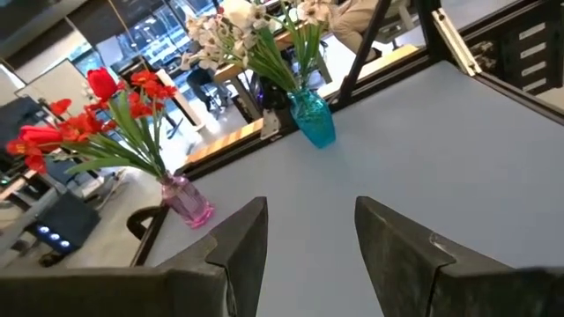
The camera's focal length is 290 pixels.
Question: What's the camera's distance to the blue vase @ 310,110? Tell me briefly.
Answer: 53.5 centimeters or so.

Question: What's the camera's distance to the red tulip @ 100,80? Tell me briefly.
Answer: 44.1 centimeters or so.

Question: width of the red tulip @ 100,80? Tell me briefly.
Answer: Just about 3.4 centimeters.

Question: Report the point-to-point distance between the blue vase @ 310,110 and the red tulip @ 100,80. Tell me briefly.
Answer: It's about 34.9 centimeters.

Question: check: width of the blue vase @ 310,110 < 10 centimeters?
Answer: Yes.

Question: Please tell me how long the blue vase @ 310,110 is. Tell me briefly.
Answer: Probably 11.9 centimeters.

